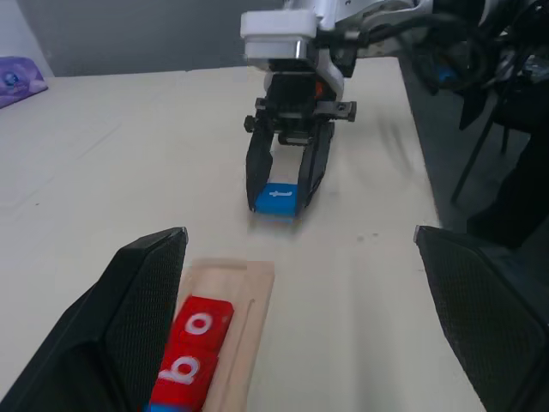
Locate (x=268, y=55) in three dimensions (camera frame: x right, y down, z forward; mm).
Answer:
(-3, -95, 212)

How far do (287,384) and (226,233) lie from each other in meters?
0.126

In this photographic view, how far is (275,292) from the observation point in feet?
0.705

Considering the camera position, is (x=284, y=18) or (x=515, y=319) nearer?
(x=515, y=319)

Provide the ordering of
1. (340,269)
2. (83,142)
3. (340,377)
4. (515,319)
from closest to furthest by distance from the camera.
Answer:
(515,319) → (340,377) → (340,269) → (83,142)

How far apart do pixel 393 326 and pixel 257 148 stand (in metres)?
0.166

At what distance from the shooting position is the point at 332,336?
0.612ft

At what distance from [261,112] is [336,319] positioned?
0.173 meters

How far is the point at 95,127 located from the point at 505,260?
0.536 meters

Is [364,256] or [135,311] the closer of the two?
[135,311]

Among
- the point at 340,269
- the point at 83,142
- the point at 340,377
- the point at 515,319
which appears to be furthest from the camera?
the point at 83,142

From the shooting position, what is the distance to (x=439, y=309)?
3.54 inches

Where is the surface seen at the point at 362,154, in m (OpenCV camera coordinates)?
(0.086, -0.051, 0.328)

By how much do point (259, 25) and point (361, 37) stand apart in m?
0.080

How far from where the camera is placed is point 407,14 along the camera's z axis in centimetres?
24.1

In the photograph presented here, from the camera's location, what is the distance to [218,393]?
0.552 feet

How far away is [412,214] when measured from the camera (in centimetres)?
25.5

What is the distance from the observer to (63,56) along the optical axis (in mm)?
855

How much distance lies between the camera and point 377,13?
0.240m

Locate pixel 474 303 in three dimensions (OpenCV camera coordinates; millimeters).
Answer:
(44, 21, 74)

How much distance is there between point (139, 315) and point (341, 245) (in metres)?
0.186

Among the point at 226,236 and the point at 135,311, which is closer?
the point at 135,311

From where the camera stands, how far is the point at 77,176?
1.229 ft
